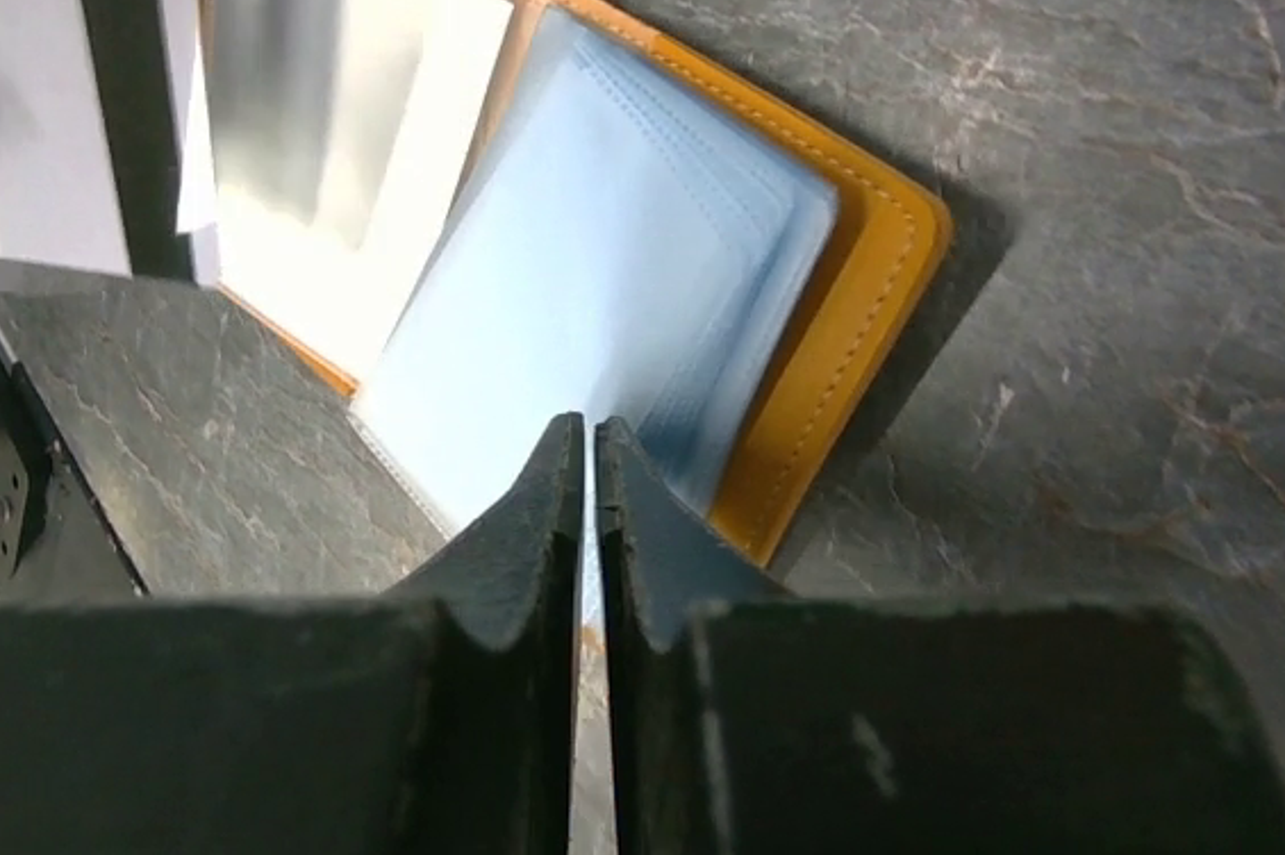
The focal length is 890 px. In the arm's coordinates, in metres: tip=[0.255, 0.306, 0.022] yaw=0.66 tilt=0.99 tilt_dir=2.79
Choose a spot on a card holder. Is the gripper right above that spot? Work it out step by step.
Card holder: at (885, 246)
Where the gripper would land: (633, 423)
Offset right in the picture ~ 0.048 m
Offset up in the picture ~ 0.031 m
Picture right, in the arm's axes = (cos(yaw), sin(yaw)) = (cos(0.66), sin(0.66)) = (0.790, 0.613)
Picture up, in the arm's axes = (-sin(yaw), cos(yaw)) = (-0.613, 0.790)
Move = offset right * picture right + offset up * picture up = 0.048 * (0.790, 0.613) + 0.031 * (-0.613, 0.790) = (0.019, 0.054) m
Target = tip + move = (0.255, 0.306) + (0.019, 0.054) = (0.274, 0.360) m
Length of the move = sqrt(0.019**2 + 0.054**2) = 0.057 m
Lined up (within 0.02 m)? 0.057 >= 0.02, so no
